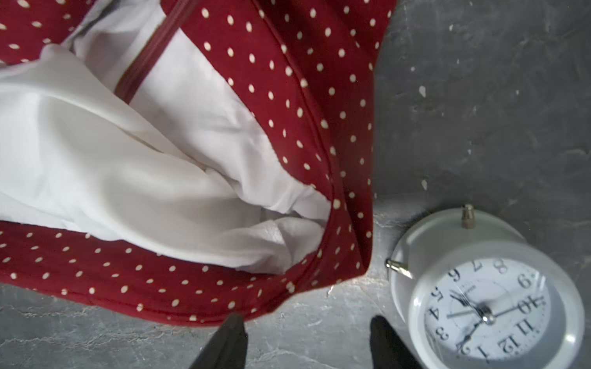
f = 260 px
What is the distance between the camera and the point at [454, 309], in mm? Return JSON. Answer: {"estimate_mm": 141}
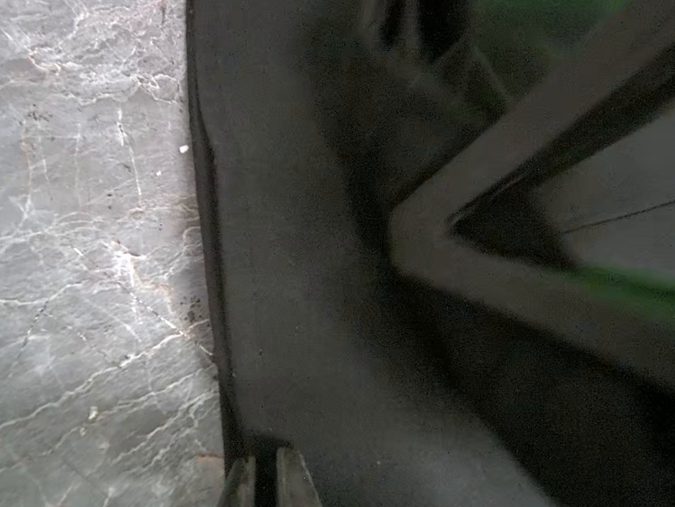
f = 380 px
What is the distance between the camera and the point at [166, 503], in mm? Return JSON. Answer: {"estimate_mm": 86}
